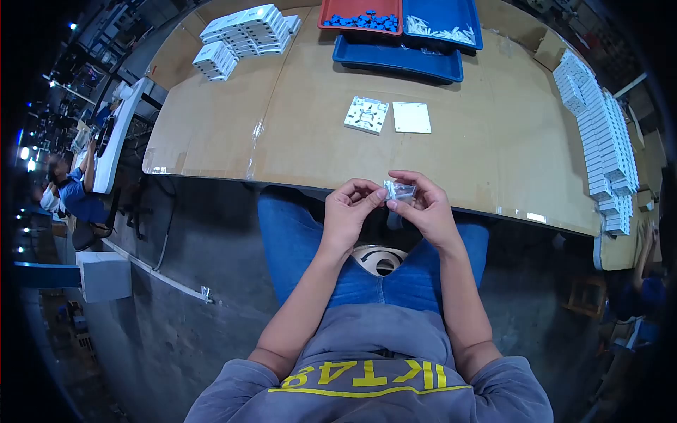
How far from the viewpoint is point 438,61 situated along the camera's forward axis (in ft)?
1.544

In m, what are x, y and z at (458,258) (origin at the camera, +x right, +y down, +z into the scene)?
(0.189, 0.069, 0.321)

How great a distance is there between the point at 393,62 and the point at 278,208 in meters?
0.531

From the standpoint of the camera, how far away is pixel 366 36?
0.477 meters

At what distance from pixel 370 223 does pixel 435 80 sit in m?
0.730

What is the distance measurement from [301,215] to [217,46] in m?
0.605

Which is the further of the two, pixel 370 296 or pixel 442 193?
pixel 370 296

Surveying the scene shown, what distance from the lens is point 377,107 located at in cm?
47.0

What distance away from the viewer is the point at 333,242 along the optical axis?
1.096 ft

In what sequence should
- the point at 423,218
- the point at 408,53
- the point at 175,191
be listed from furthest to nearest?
the point at 175,191
the point at 408,53
the point at 423,218

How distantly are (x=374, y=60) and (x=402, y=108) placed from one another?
19.5 centimetres

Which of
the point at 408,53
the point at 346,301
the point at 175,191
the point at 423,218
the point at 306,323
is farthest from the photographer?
the point at 175,191

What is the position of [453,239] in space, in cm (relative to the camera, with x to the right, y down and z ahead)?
(17.8, 3.5, 32.2)

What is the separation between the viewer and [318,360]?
0.305 meters

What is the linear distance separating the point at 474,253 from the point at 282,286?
0.474 meters

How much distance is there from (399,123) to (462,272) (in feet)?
1.150

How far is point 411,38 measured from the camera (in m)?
0.456

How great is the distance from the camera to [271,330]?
346mm

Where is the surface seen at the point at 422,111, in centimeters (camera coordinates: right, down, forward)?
(18.9, -25.8, 46.0)

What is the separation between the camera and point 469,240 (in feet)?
1.545

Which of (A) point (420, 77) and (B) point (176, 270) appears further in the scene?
(B) point (176, 270)

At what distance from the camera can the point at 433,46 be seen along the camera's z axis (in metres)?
0.453

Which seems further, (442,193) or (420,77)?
(420,77)
